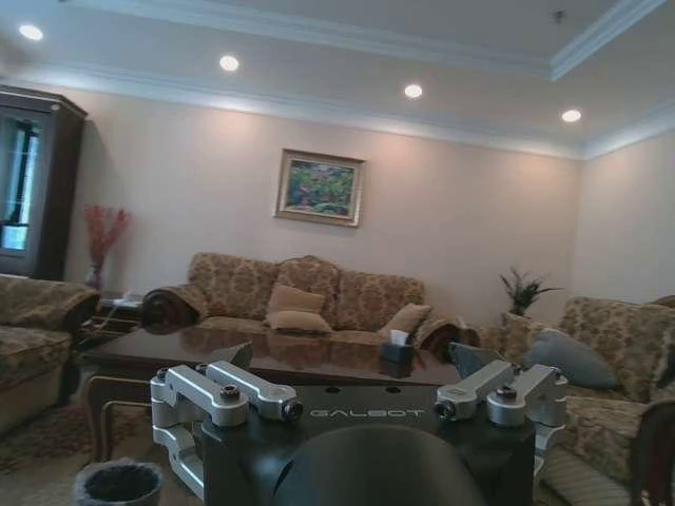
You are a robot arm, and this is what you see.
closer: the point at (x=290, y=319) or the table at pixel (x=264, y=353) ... table at pixel (x=264, y=353)
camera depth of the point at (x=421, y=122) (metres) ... 4.01
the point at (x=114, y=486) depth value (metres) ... 1.25
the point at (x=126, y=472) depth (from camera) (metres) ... 1.28
